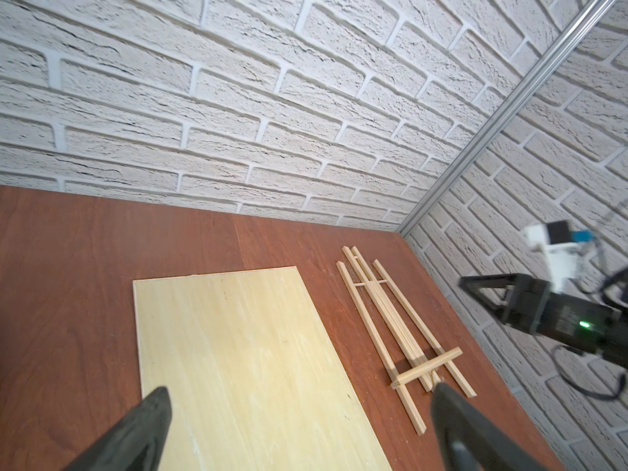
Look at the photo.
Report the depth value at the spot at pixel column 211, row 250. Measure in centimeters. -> Close to 50.7 cm.
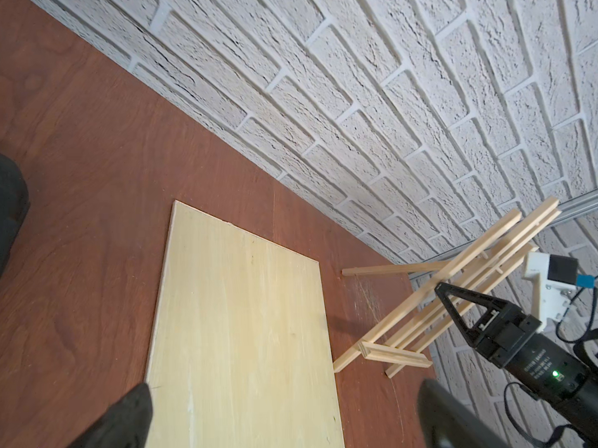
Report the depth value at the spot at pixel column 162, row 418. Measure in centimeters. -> Close to 26.0 cm.
